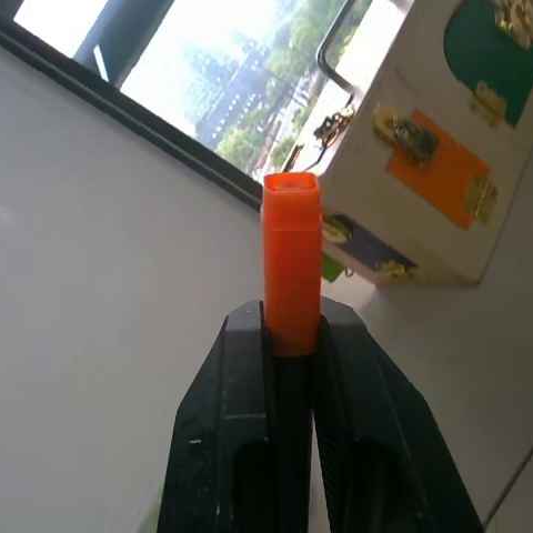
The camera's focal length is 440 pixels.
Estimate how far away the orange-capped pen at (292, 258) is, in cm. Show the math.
Physical span ~ 3.5 cm
Edges: (292, 173), (292, 355)
Apparent span = 355 - 173 = 182 px
Depth = focal length * physical span / apparent span = 440 * 3.5 / 182 = 8.5 cm
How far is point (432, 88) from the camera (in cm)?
28.4
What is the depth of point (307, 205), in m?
0.080
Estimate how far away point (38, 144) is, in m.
0.514
